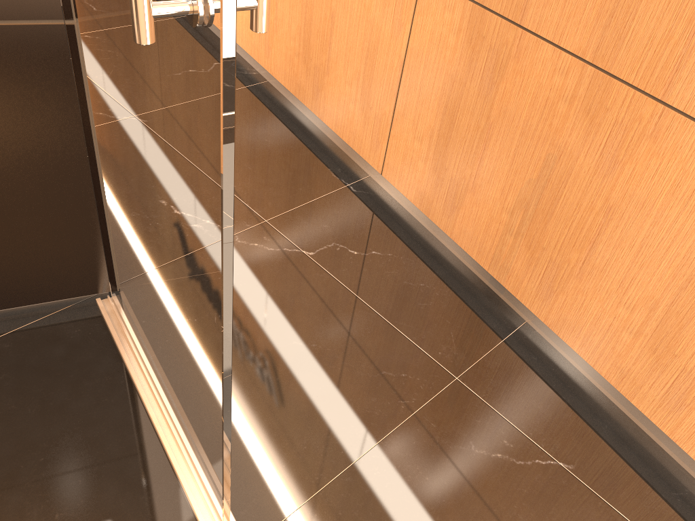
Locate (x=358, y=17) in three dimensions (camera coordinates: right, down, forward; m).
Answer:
(0.04, -0.99, 2.45)

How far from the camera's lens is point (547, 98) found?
1791 mm

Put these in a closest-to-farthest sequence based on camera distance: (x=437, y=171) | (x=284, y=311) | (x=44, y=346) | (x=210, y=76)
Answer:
(x=210, y=76)
(x=44, y=346)
(x=284, y=311)
(x=437, y=171)

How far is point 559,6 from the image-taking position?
1.67 m

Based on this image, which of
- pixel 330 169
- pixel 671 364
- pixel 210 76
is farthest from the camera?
pixel 330 169

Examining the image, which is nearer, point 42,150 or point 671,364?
point 42,150

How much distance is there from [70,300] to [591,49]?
1762 mm

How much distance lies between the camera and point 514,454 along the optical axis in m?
1.77

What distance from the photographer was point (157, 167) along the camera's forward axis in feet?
3.49

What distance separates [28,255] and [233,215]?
1.19 m

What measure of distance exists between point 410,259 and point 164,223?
1.38m

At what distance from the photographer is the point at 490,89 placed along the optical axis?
197 cm

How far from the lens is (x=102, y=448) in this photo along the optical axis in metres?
1.61

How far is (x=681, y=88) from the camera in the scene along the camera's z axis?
4.79 ft

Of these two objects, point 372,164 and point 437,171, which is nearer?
point 437,171

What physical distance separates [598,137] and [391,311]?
2.91 ft

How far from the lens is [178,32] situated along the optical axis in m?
0.79

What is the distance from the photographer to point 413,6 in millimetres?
2158

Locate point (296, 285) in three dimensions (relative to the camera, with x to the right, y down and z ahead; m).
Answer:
(-0.19, 0.09, 2.18)

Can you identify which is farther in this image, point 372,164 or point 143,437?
point 372,164

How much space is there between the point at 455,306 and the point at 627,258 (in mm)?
664

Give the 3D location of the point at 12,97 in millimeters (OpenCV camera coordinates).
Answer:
(-812, -396, 1459)

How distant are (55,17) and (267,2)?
88cm
